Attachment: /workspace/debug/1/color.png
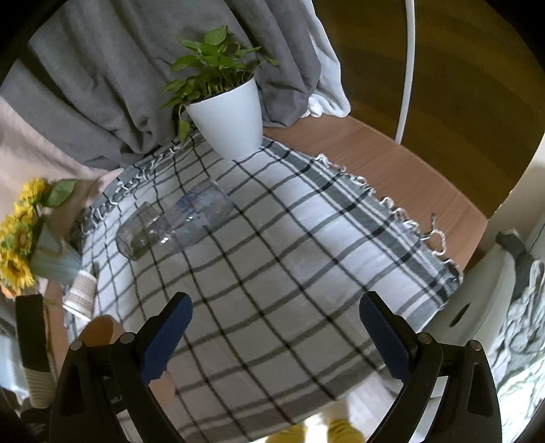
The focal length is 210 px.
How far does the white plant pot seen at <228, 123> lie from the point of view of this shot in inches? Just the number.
13
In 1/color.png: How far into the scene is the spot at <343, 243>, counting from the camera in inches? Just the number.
11
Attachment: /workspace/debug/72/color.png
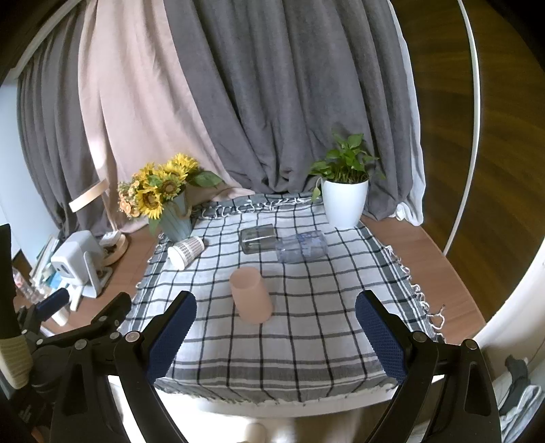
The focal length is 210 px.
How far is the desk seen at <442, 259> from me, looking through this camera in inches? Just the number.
18
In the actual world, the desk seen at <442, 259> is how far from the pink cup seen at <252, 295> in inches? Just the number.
21
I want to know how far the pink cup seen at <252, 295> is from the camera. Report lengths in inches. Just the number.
14
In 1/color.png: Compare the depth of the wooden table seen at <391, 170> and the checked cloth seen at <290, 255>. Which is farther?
wooden table
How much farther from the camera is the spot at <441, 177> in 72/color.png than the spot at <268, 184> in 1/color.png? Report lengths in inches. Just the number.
3
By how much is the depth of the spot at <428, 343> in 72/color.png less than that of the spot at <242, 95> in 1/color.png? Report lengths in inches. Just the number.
9
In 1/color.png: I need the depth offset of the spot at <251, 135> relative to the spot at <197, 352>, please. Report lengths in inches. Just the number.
6
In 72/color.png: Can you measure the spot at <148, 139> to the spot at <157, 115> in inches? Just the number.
4
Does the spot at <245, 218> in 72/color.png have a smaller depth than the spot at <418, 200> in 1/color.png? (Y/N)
N
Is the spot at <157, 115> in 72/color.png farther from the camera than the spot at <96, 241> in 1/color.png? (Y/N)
Y
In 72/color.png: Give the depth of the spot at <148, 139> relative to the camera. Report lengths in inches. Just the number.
23
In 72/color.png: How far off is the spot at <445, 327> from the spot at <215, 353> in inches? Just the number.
19
